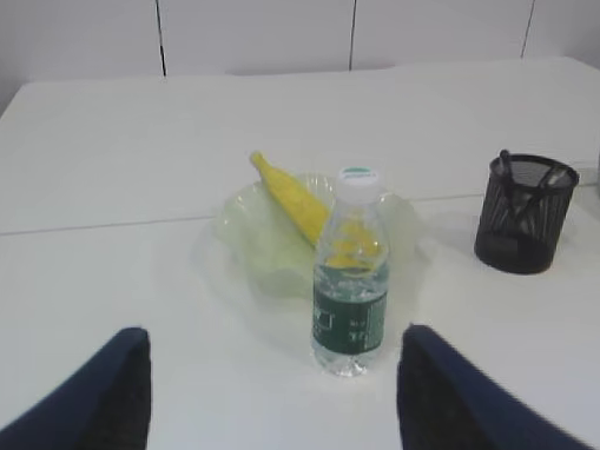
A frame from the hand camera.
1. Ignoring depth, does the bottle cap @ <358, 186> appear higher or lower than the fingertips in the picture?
higher
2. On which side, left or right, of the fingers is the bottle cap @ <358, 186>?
right
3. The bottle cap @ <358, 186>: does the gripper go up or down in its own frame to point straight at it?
down
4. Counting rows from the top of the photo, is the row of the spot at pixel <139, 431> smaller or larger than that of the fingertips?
larger
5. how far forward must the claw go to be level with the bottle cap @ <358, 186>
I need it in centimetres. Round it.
28
